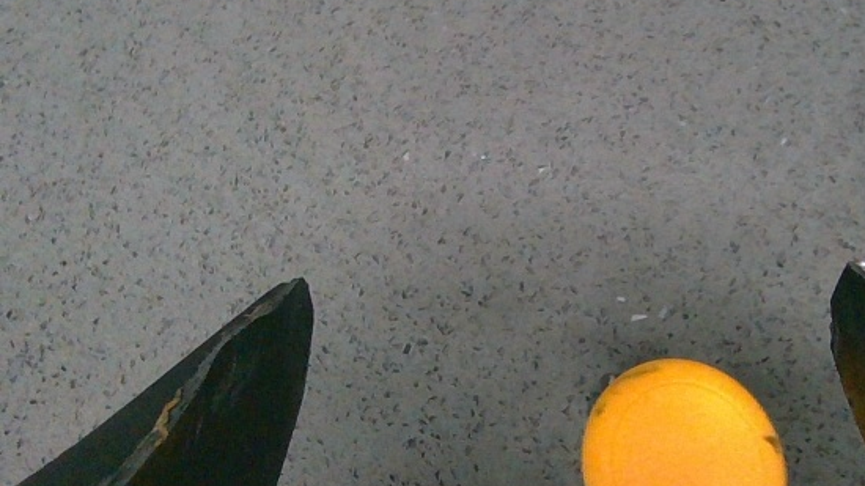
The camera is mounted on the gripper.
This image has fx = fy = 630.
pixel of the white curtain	can't see any white curtain
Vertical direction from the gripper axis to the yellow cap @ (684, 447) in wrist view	down
